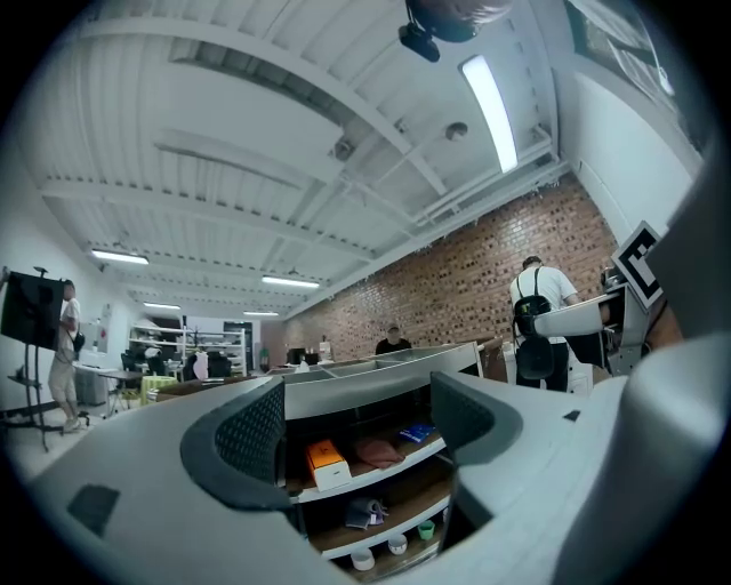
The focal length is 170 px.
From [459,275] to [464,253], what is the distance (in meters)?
0.336

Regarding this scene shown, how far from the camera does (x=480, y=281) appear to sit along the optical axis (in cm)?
200.0

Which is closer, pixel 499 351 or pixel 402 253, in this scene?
pixel 499 351

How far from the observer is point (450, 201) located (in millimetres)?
2012

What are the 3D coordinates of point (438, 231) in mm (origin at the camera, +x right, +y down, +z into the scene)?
(1140, -890, 2422)

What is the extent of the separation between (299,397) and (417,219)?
2451mm

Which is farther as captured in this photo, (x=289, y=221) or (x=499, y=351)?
(x=289, y=221)

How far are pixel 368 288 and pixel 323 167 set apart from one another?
2524mm

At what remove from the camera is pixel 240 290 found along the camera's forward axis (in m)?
3.919

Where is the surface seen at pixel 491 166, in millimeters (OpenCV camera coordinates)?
(1674, -1611, 1639)

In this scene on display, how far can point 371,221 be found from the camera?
2597mm

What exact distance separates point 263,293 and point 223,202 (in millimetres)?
2978

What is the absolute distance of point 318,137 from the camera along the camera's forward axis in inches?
40.15

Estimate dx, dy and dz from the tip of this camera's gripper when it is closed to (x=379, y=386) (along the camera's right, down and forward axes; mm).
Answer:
(35, 196, 298)

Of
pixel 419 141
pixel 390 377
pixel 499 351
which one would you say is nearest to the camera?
pixel 390 377

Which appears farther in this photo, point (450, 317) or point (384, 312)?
point (384, 312)

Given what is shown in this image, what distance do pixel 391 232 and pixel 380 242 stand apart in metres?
0.358

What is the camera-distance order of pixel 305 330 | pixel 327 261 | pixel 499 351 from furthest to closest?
pixel 305 330
pixel 327 261
pixel 499 351

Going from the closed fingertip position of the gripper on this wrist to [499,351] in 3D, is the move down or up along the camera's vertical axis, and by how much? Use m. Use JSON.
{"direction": "down", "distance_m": 0.236}

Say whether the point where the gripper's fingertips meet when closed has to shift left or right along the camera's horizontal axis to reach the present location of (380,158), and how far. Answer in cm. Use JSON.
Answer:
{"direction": "right", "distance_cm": 18.5}

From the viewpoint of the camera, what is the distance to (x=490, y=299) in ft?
6.164

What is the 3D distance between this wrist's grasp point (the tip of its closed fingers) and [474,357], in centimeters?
65.0

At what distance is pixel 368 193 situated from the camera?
189.6 centimetres

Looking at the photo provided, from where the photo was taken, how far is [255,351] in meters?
4.495

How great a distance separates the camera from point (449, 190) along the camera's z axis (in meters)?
2.064

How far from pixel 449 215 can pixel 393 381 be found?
108.25 inches

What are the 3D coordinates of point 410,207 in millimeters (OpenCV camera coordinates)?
(707, -1226, 2365)
